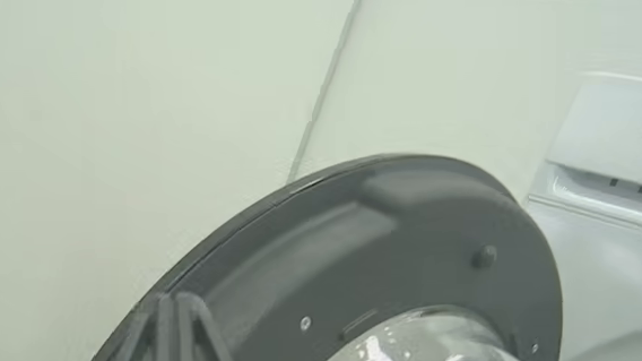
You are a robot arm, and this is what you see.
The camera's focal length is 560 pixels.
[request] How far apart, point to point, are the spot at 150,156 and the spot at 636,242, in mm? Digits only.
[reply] 819
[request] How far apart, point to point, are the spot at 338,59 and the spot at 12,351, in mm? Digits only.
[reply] 1017
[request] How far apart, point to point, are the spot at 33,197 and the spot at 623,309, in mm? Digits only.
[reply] 852
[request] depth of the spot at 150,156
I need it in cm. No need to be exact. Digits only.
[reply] 109
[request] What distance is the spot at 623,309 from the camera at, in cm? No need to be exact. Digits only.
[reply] 54
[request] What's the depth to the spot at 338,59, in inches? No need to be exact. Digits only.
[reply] 57
